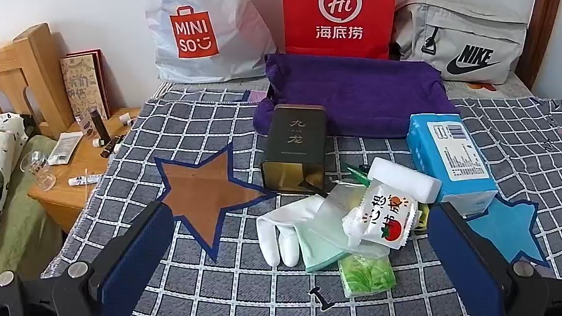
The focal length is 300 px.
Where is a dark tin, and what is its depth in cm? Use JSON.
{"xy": [294, 147], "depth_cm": 38.4}
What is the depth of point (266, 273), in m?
0.31
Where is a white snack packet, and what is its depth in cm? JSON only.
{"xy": [385, 219], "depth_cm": 29.3}
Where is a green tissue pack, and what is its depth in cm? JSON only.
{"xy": [365, 275], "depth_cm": 28.9}
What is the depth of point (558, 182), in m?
0.39
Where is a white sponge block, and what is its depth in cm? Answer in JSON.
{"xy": [402, 176], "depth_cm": 32.7}
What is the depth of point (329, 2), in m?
0.57
